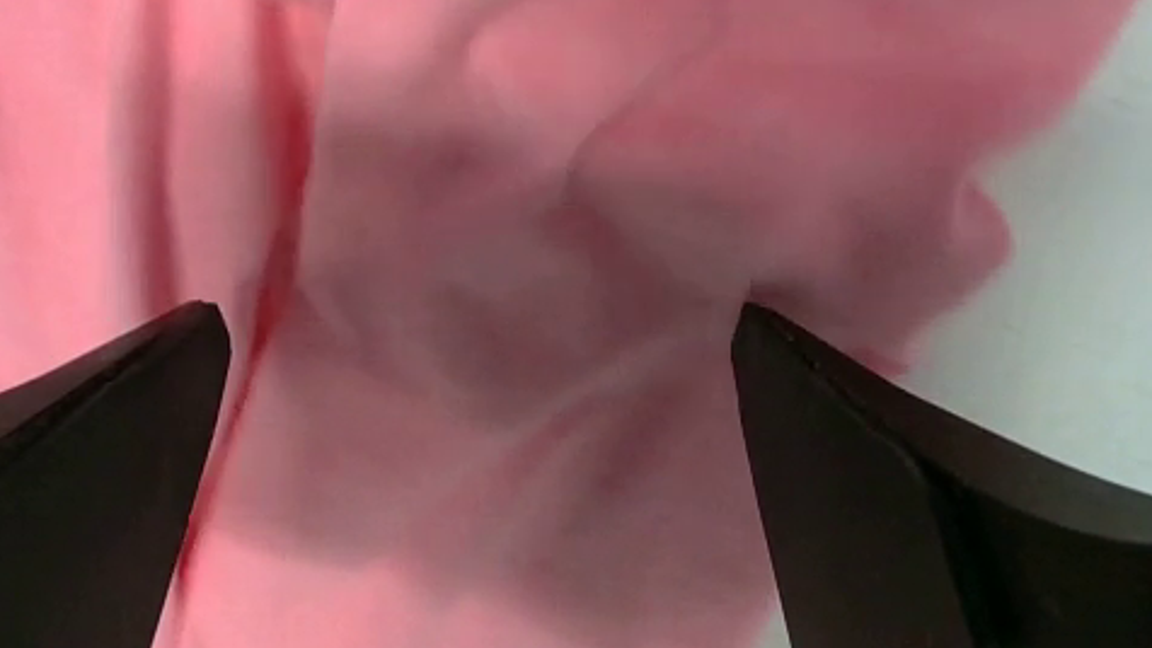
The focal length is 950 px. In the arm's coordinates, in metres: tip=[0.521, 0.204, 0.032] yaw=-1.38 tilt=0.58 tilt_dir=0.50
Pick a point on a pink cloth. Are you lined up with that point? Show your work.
Pink cloth: at (477, 6)
Going straight down, the gripper lands at: (486, 310)
Gap right in the picture ≈ -0.002 m
Gap up in the picture ≈ 0.049 m
Picture right, in the arm's axes = (cos(yaw), sin(yaw)) = (cos(-1.38), sin(-1.38)) = (0.190, -0.982)
Picture up, in the arm's axes = (-sin(yaw), cos(yaw)) = (0.982, 0.190)
Move = gap right · picture right + gap up · picture up = -0.002 · (0.190, -0.982) + 0.049 · (0.982, 0.190) = (0.048, 0.011) m
Target = tip + move = (0.521, 0.204) + (0.048, 0.011) = (0.569, 0.215) m
Distance to move = √(0.048² + 0.011²) = 0.049 m
Lined up (within 0.02 m)? 0.049 ≥ 0.02, so no
